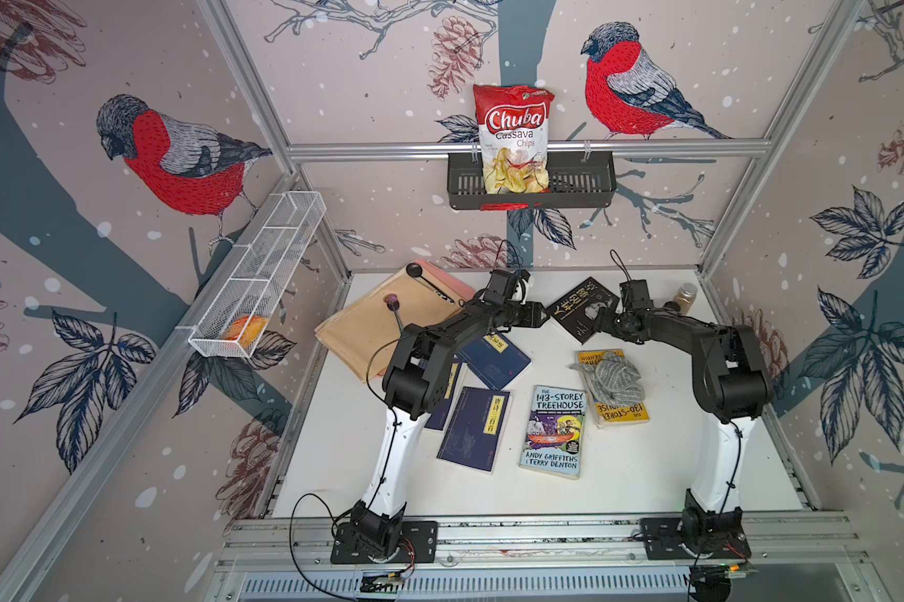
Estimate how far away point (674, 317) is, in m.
0.722
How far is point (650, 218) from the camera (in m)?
1.170
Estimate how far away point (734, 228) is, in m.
1.112
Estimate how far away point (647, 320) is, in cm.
77.7
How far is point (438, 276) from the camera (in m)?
1.218
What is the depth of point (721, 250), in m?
1.191
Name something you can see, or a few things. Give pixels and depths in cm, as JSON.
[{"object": "colourful treehouse book", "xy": [555, 417], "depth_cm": 89.0}, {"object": "red cassava chips bag", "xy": [513, 139], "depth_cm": 83.4}]
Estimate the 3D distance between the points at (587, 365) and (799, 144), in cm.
72.1
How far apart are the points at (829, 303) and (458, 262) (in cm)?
97.4
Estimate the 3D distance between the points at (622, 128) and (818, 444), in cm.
85.8
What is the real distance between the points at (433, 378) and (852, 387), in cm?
82.3
